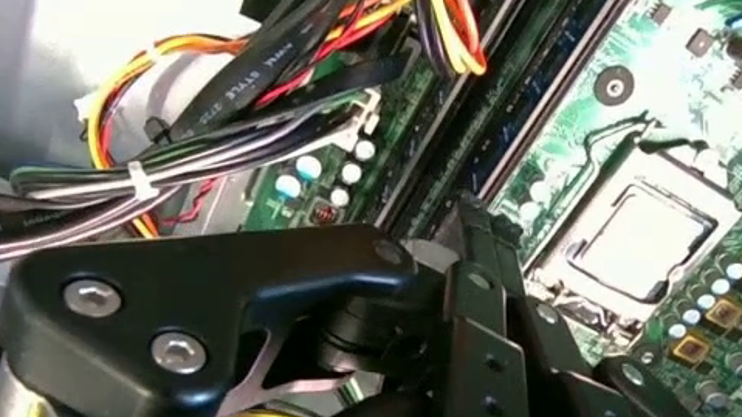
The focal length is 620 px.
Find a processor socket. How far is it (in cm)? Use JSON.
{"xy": [652, 216], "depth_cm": 19.9}
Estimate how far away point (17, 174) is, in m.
0.131
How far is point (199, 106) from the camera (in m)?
0.133
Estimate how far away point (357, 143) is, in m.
0.182
